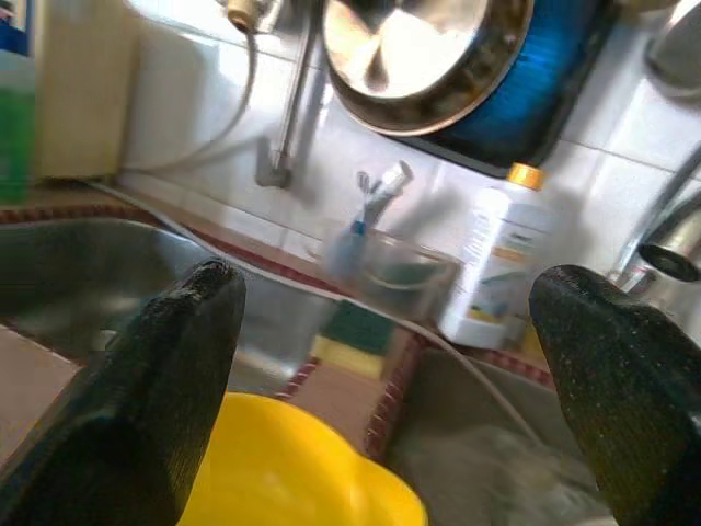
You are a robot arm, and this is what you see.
Estimate how far from the lens the bowl located at 295,471 is. (in cm)

21.5 cm

Looking at this photo, would you say the spot at 372,84 is nearer to the camera than the spot at 167,487? Reply YES or NO.

NO

Tell me the distance from the camera to the spot at 432,114. (in cm)

53.0 cm

